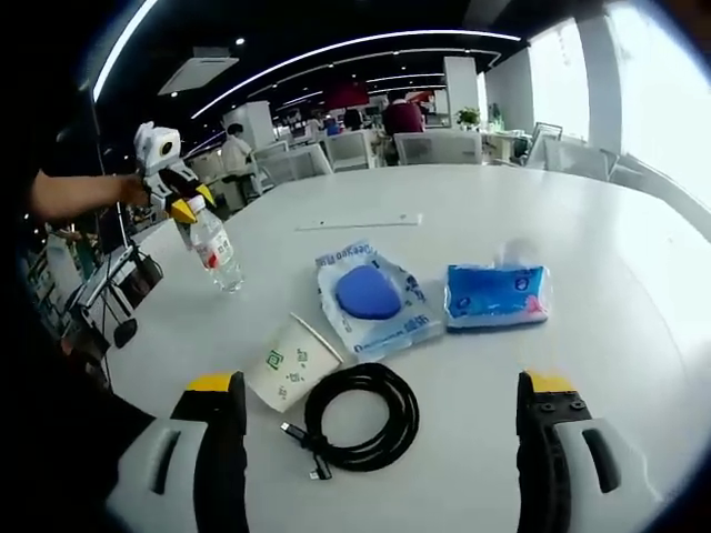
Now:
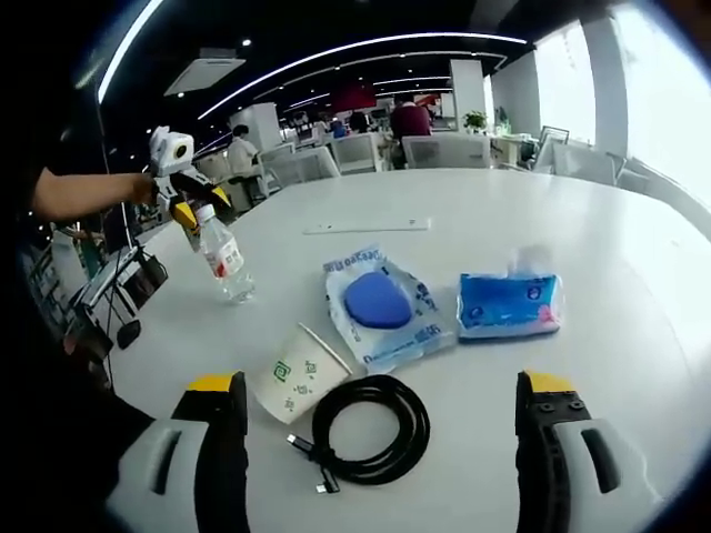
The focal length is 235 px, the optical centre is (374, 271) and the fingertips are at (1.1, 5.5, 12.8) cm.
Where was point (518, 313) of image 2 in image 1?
[505, 303]
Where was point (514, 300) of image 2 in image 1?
[502, 290]
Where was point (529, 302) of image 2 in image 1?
[516, 293]
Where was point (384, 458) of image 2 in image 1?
[375, 444]
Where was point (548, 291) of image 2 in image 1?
[535, 282]
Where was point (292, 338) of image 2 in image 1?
[284, 327]
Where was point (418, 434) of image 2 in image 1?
[407, 421]
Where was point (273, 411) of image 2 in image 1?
[267, 399]
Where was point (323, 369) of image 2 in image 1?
[315, 357]
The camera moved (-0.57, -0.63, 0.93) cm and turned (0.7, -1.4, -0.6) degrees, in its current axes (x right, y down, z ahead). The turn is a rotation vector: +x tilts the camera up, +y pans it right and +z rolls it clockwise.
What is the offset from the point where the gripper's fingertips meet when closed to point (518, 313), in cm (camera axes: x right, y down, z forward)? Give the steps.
Match in image 1: (505, 303)
Lens distortion: too large to triangulate
Depth ~ 23.7 cm
Right of the camera ~ 16.9 cm
Down from the camera ~ 4.9 cm
From the fingertips = (right, down, depth) - fingertips = (16.9, 4.9, 23.7) - (1.1, 5.5, 12.8) = (15.8, -0.6, 10.9) cm
Would the fingertips close on that exact spot? no
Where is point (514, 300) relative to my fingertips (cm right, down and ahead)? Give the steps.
Match in image 1: (502, 290)
Lens distortion: too large to triangulate
Depth ~ 25.0 cm
Right of the camera ~ 17.2 cm
Down from the camera ~ 3.5 cm
From the fingertips = (right, down, depth) - fingertips = (17.2, 3.5, 25.0) - (1.1, 5.5, 12.8) = (16.1, -2.0, 12.2) cm
Would the fingertips close on that exact spot? no
